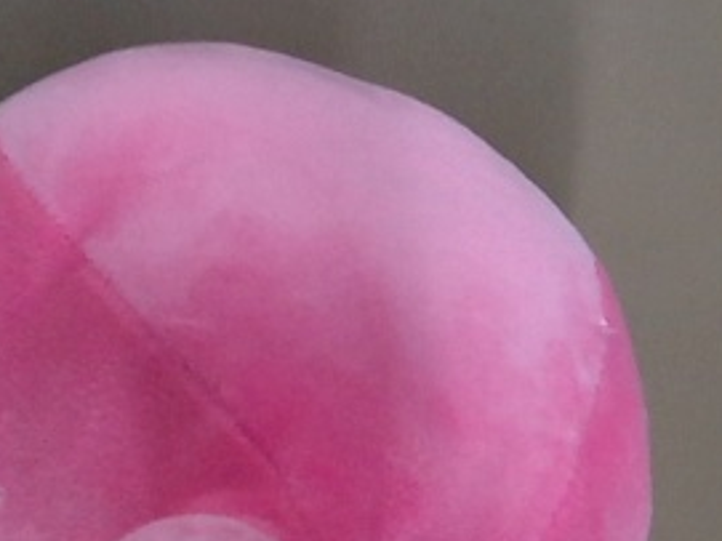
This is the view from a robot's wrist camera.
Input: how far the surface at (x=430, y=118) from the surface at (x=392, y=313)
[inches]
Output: 2.0 in
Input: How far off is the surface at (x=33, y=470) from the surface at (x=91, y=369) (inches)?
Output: 0.8 in
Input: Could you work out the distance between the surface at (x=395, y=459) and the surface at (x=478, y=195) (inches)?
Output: 2.0 in
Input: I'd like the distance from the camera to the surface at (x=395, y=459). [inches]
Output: 6.0 in
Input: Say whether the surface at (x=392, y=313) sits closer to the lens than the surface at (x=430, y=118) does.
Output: Yes
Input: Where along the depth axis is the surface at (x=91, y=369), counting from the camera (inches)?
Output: 6.2 in
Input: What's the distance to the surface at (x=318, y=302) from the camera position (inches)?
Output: 6.2 in
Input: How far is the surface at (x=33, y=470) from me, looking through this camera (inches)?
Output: 6.4 in
